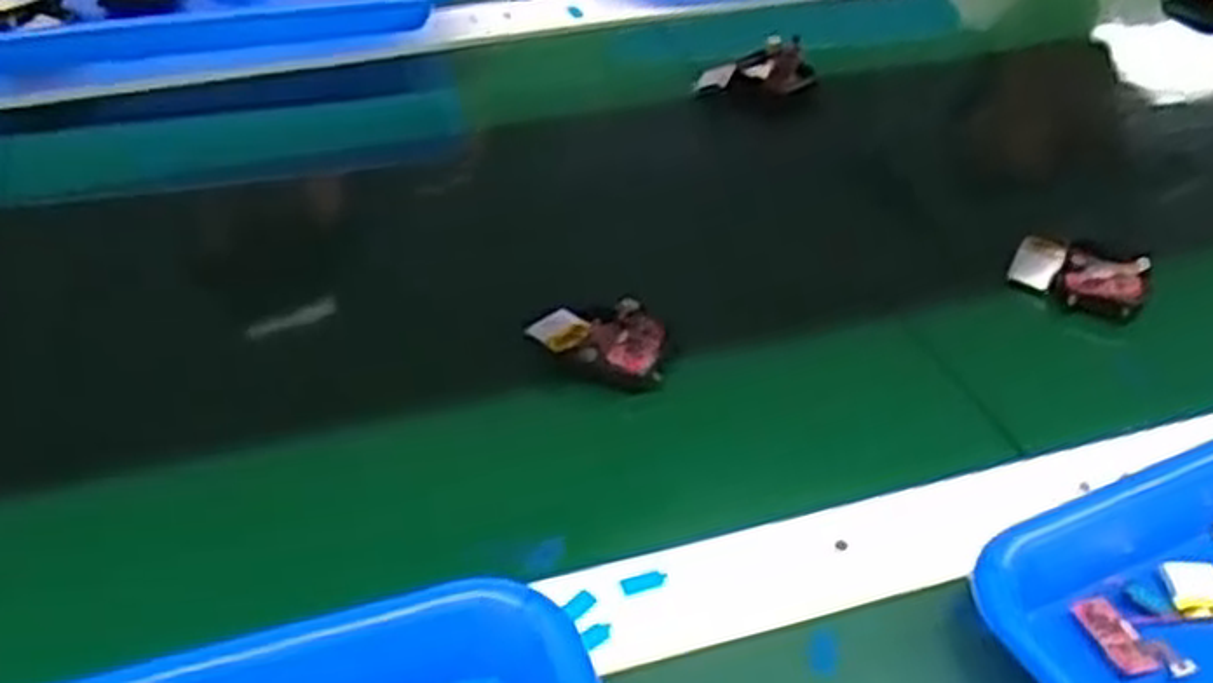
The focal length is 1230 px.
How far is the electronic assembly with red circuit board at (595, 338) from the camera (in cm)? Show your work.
Endpoints: (522, 329), (662, 378)
Actual size ≈ 6.0 cm
Size in the image = sqrt((662 - 522)^2 + (378 - 329)^2) = 148 px
Depth = focal length * actual size / size in the image = 1230 * 6.0 / 148 = 49.9 cm
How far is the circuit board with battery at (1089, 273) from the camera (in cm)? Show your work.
Endpoints: (1008, 265), (1149, 291)
Actual size ≈ 6.4 cm
Size in the image = sqrt((1149 - 1008)^2 + (291 - 265)^2) = 143 px
Depth = focal length * actual size / size in the image = 1230 * 6.4 / 143 = 55.0 cm
